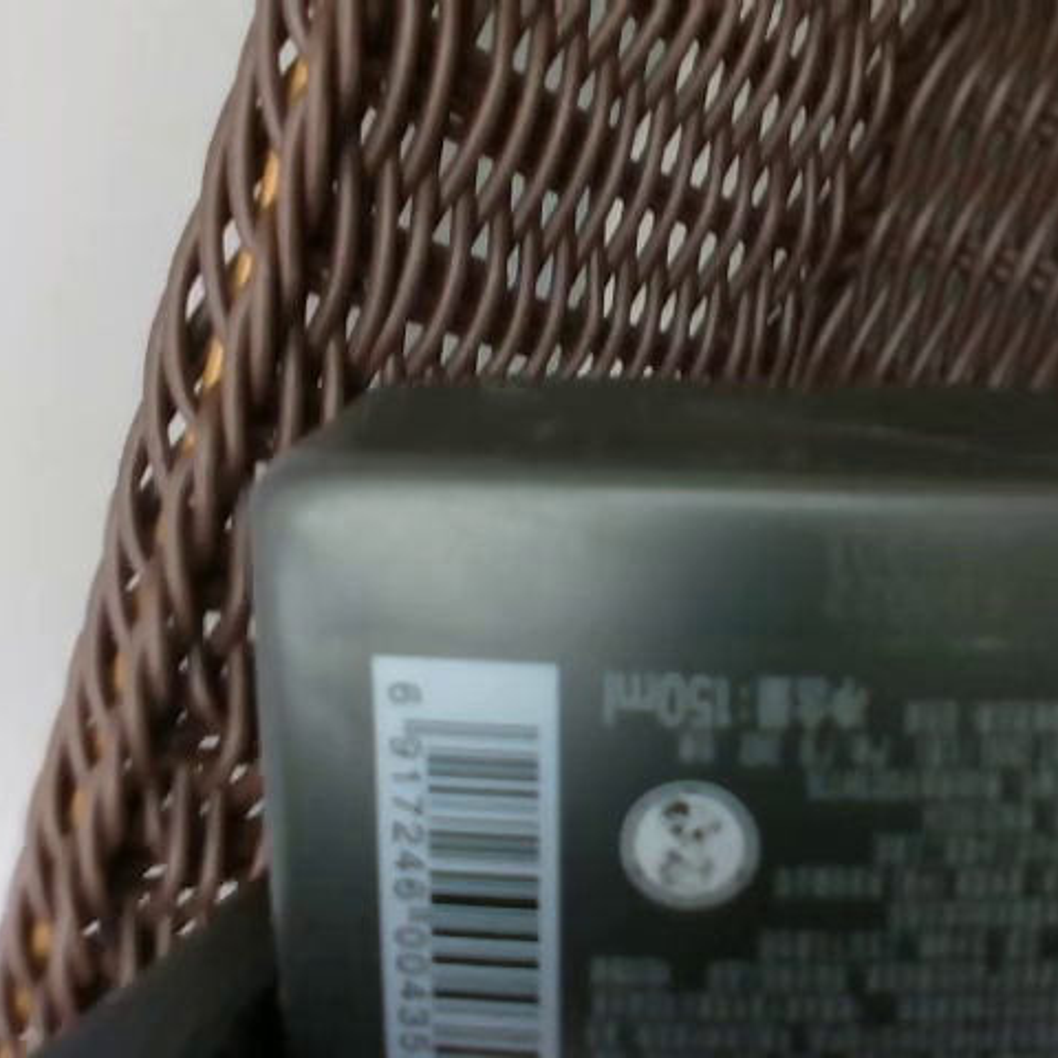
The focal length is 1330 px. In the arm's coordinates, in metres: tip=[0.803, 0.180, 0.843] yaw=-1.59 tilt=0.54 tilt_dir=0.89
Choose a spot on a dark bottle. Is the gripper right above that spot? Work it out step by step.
Dark bottle: at (763, 752)
Going straight down, the gripper lands at: (744, 864)
Error right in the picture ≈ 0.020 m
Error up in the picture ≈ 0.021 m
Picture right, in the arm's axes = (cos(yaw), sin(yaw)) = (cos(-1.59), sin(-1.59)) = (-0.019, -1.000)
Picture up, in the arm's axes = (-sin(yaw), cos(yaw)) = (1.000, -0.019)
Move = error right · picture right + error up · picture up = 0.020 · (-0.019, -1.000) + 0.021 · (1.000, -0.019) = (0.021, -0.020) m
Target = tip + move = (0.803, 0.180) + (0.021, -0.020) = (0.824, 0.160) m
Distance to move = √(0.021² + (-0.020)²) = 0.029 m
Lined up (within 0.02 m)? 0.029 ≥ 0.02, so no
